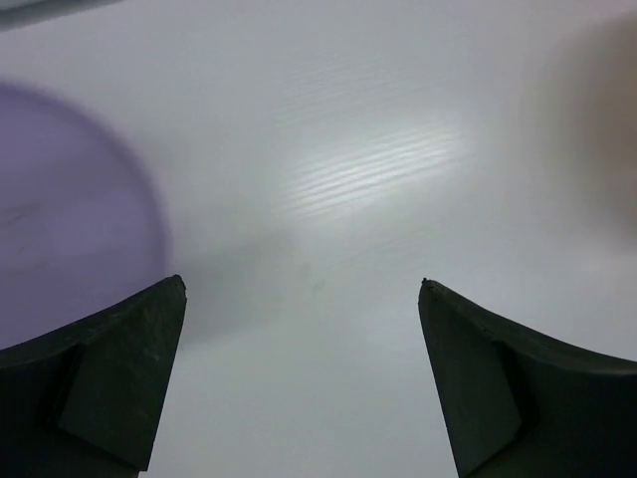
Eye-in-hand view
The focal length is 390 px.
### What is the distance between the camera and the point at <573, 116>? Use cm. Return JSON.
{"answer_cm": 33.1}

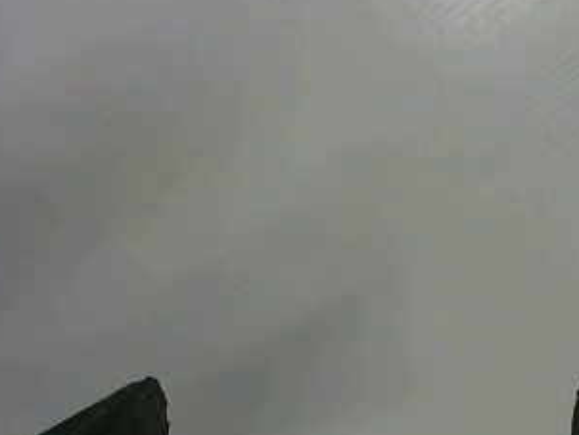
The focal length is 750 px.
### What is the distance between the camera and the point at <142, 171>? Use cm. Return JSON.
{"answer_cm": 27.9}

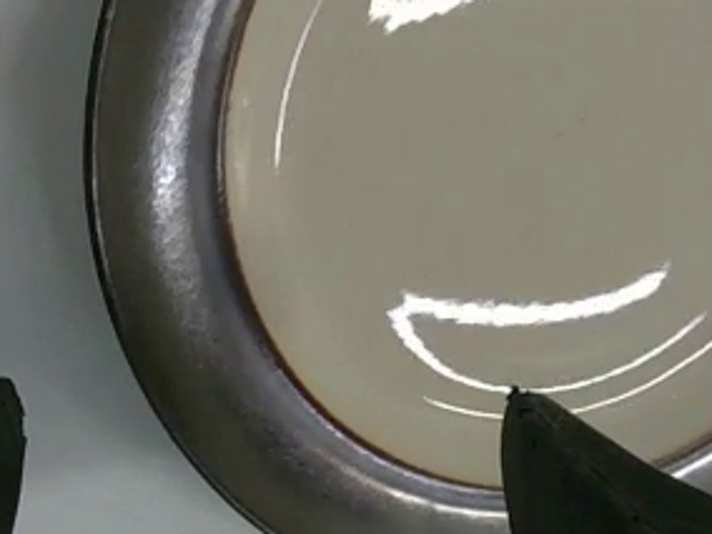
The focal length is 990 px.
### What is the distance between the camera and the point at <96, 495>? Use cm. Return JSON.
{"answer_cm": 22.8}

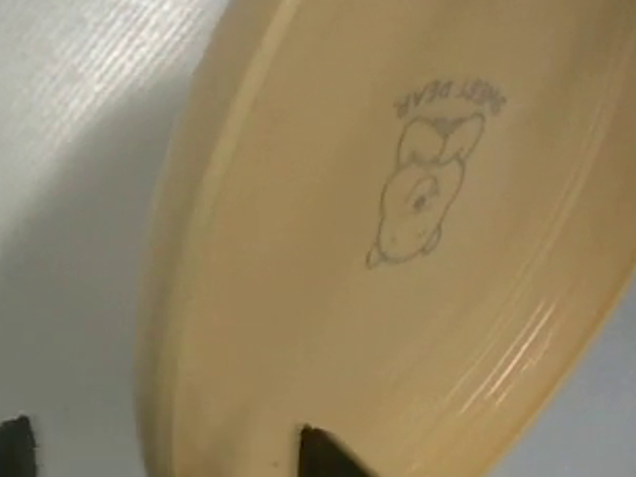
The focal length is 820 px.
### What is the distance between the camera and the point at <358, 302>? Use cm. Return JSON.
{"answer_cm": 19.4}

